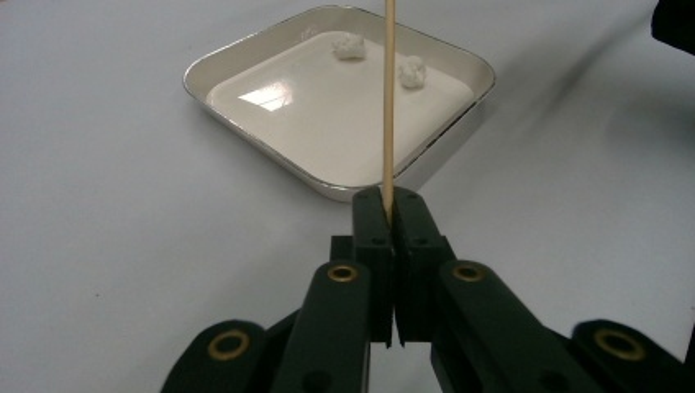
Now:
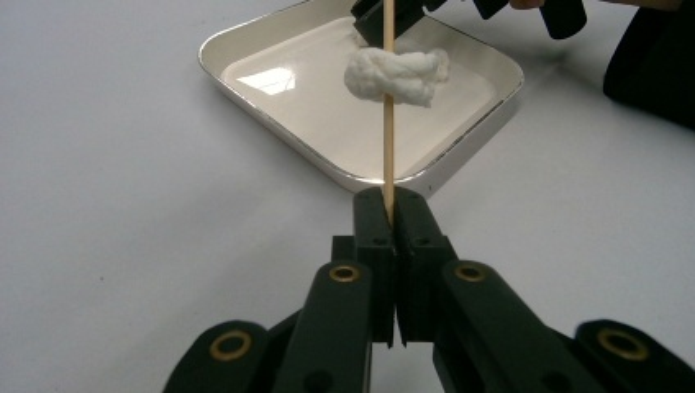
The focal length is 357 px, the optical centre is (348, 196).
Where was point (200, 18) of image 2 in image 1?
[186, 44]
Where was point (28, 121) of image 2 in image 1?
[28, 155]
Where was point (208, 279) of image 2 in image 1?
[201, 291]
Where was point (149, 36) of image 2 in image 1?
[138, 65]
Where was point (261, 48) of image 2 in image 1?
[244, 68]
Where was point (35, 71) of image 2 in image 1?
[32, 106]
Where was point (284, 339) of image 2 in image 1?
on the gripper
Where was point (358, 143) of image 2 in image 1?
[338, 153]
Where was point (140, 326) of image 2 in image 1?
[138, 340]
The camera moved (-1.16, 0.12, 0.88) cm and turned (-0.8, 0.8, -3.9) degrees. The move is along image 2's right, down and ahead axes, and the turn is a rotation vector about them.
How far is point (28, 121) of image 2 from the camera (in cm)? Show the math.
Same point in image 1: (28, 155)
Lens distortion: small
Without the rotation = (28, 155) rotated by (0.8, -0.8, 3.9) degrees = (22, 127)
Shift in x = 22 - 28 = -6 px, too small to triangulate
Depth: about 17.9 cm
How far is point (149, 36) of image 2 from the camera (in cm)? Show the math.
Same point in image 1: (138, 65)
Lens distortion: small
Without the rotation = (138, 65) rotated by (0.8, -0.8, 3.9) degrees = (140, 44)
Shift in x = 140 - 149 = -9 px, too small to triangulate
Depth: about 23.6 cm
